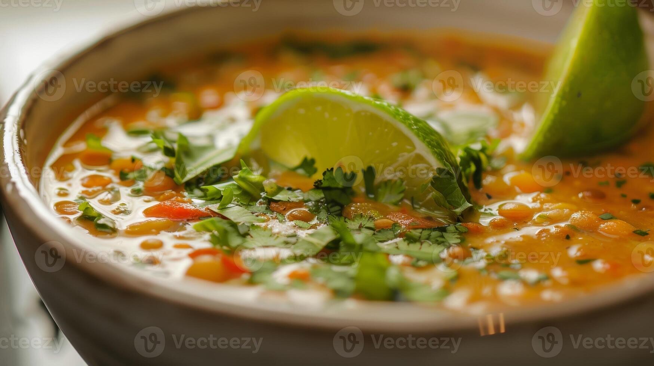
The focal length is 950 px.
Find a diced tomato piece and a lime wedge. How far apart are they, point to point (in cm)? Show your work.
Diced tomato piece: at (177, 210), depth ~ 20.7 cm
Lime wedge: at (357, 139), depth ~ 21.8 cm
Difference in the image plane ~ 4.3 cm
Depth difference = 21.8 - 20.7 = 1.1 cm
Distance = sqrt(difference in the image plane**2 + depth difference**2) = sqrt(4.3**2 + 1.1**2) = 4.4 cm
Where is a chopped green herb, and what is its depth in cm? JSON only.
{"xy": [96, 217], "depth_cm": 20.5}
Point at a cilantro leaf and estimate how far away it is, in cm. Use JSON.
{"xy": [191, 155], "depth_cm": 22.9}
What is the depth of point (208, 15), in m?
0.283
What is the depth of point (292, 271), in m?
0.186
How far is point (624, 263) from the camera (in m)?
0.195
